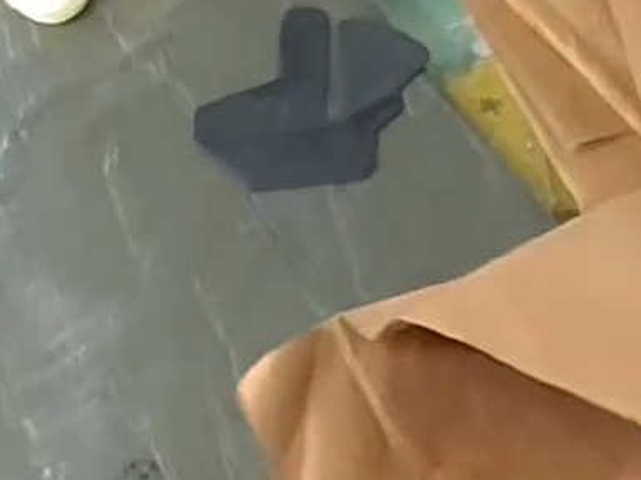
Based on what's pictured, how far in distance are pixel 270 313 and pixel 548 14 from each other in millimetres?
334

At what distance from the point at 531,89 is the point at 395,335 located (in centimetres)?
32.1

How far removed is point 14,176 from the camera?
0.66 meters

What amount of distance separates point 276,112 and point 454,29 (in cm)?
21.6

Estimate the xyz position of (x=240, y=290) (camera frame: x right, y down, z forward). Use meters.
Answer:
(-0.055, 0.033, 0.639)

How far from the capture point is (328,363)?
1.461 ft

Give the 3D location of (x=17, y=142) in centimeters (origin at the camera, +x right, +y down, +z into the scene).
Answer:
(-22.9, -7.2, 68.1)

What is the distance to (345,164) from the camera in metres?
0.70

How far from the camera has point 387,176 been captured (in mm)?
694

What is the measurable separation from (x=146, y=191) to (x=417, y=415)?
0.963 ft

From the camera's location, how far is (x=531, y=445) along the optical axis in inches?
18.81

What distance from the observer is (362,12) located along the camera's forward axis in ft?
2.56

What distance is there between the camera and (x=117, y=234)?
2.129 feet

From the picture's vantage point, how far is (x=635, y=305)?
0.45 metres

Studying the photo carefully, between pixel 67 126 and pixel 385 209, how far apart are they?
0.25 meters

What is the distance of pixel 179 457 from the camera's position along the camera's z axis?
578mm

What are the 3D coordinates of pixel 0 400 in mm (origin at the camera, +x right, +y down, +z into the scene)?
(-201, 102, 581)
